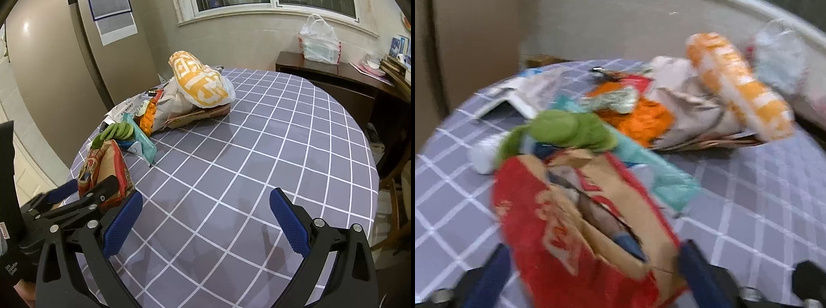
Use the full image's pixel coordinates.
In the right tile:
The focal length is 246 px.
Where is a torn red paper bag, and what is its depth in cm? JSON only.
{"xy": [575, 252], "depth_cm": 10.3}
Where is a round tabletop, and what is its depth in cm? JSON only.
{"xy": [771, 225], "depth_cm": 16.8}
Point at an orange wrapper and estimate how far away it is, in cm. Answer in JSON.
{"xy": [643, 118], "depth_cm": 20.2}
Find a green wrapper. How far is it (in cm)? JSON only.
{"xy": [560, 130], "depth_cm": 16.7}
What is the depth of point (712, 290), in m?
0.074
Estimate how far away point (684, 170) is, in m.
0.210
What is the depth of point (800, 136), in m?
0.309
